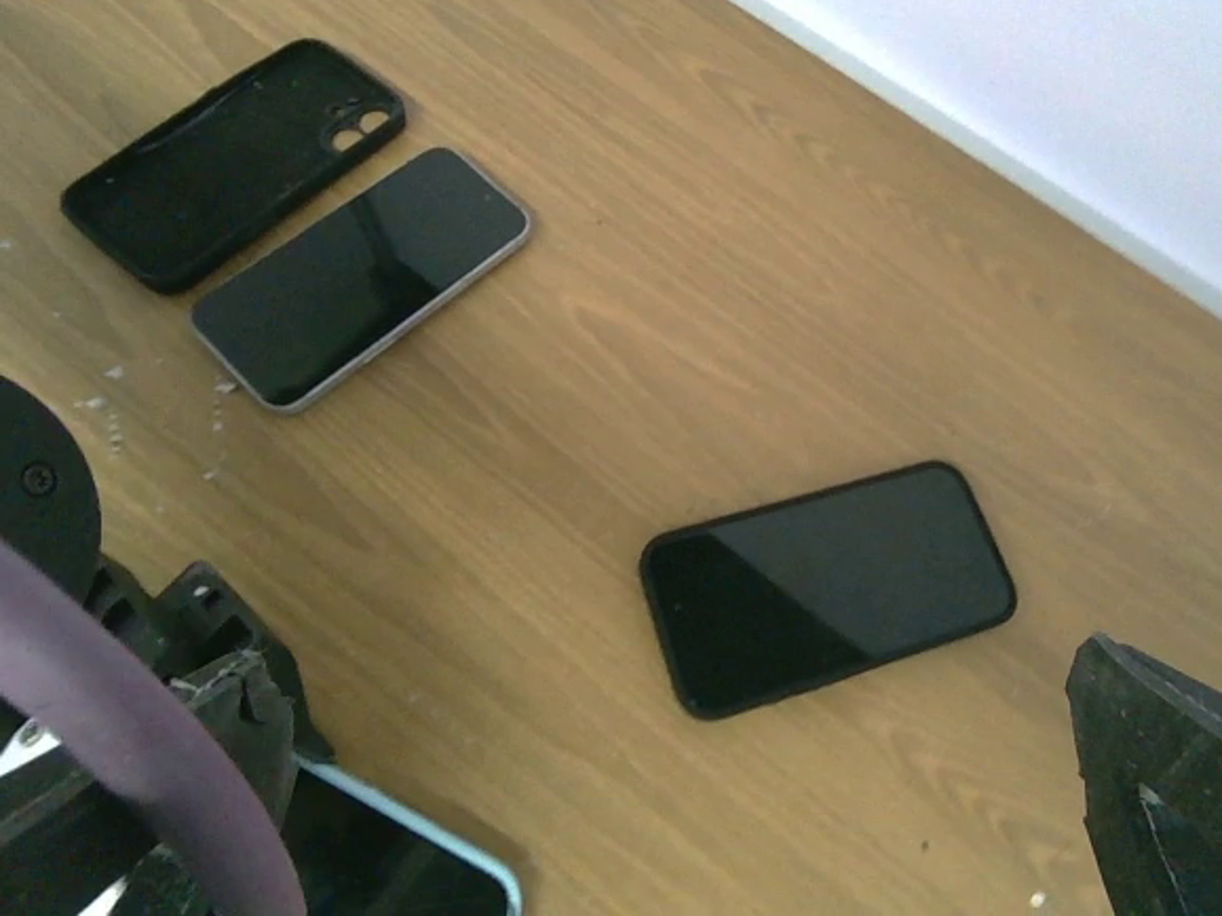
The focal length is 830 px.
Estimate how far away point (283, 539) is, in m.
0.327
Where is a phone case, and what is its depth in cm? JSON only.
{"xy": [207, 178], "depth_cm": 38.7}
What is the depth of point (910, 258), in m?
0.429
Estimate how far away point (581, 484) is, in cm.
35.3
